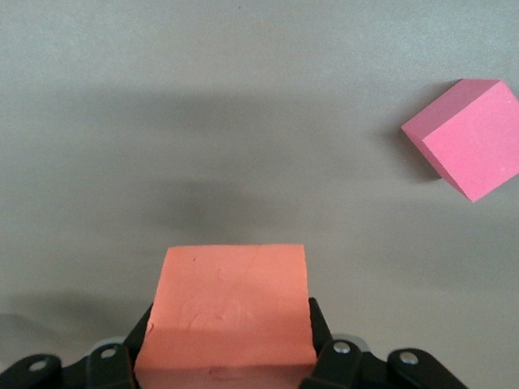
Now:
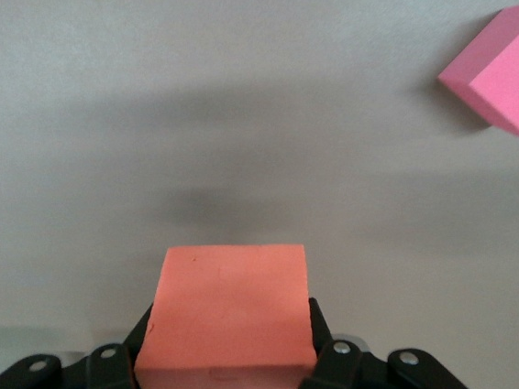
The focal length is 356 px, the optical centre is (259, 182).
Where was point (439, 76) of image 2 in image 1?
[402, 127]
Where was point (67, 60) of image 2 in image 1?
[62, 50]
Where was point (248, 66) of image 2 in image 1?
[234, 87]
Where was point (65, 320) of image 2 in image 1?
[13, 301]
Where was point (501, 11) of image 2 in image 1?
[460, 80]
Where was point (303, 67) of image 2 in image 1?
[283, 96]
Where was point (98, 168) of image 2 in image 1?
[74, 157]
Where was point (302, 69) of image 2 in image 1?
[282, 98]
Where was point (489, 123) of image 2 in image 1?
[438, 175]
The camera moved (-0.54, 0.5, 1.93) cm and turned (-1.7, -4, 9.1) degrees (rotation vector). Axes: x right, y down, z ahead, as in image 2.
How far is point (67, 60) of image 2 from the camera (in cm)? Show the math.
Same point in image 1: (62, 50)
Lens distortion: small
Corrected for the turn = (62, 50) rotated by (1.7, 4, -9.1) degrees = (73, 73)
Disparity in y = 73 - 60 = 13 px
Pixels from centre = 73 - 182 = -109 px
Depth = (focal length · move down - pixels from centre · move ahead) / disparity = (356 · 0.5 - (-109) · 1.93) / 13 = (178 - (-210.37)) / 13 = 388.37 / 13 = 29.9 cm
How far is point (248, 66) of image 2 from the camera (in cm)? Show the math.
Same point in image 1: (234, 87)
Lens distortion: small
Corrected for the turn = (234, 87) rotated by (1.7, 4, -9.1) degrees = (243, 79)
Disparity in y = 79 - 66 = 13 px
Pixels from centre = 79 - 182 = -103 px
Depth = (focal length · move down - pixels from centre · move ahead) / disparity = (356 · 0.5 - (-103) · 1.93) / 13 = (178 - (-198.79)) / 13 = 376.79 / 13 = 29.0 cm
